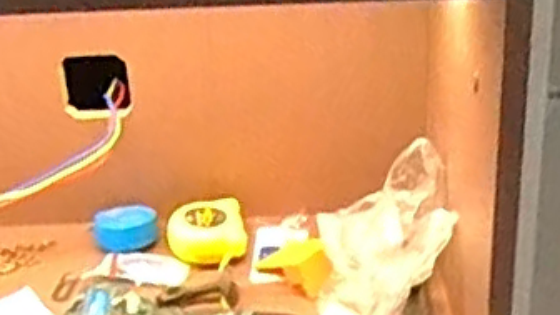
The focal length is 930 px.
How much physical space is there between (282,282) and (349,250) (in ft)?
0.25

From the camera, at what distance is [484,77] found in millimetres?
688

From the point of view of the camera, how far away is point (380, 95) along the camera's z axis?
3.560 ft

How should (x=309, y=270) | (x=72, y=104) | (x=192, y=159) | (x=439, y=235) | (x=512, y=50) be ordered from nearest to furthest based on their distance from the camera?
(x=512, y=50)
(x=439, y=235)
(x=309, y=270)
(x=72, y=104)
(x=192, y=159)

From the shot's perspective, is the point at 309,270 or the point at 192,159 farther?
the point at 192,159

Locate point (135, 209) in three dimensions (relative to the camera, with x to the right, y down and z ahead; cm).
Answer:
(-15.1, 5.4, 98.2)

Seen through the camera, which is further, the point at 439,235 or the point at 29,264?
the point at 29,264

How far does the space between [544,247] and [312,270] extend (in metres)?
0.55

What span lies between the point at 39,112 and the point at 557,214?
2.400ft

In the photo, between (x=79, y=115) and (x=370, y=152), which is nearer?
(x=79, y=115)

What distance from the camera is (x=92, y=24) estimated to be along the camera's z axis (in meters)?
0.93

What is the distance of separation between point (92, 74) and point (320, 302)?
338 millimetres

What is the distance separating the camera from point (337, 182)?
3.798 feet

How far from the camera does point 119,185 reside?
109.1cm

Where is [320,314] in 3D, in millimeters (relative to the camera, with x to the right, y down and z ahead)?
(37, 142, 847)

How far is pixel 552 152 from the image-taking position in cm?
128.8

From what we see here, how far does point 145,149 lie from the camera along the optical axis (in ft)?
3.50

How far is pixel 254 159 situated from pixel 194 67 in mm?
164

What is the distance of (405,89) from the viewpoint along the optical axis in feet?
3.55

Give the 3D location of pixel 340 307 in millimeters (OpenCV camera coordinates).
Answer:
(55, 135, 843)

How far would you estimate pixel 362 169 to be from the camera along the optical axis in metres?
1.15

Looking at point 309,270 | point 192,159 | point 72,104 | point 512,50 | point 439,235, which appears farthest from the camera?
point 192,159

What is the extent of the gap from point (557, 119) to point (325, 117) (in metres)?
0.37
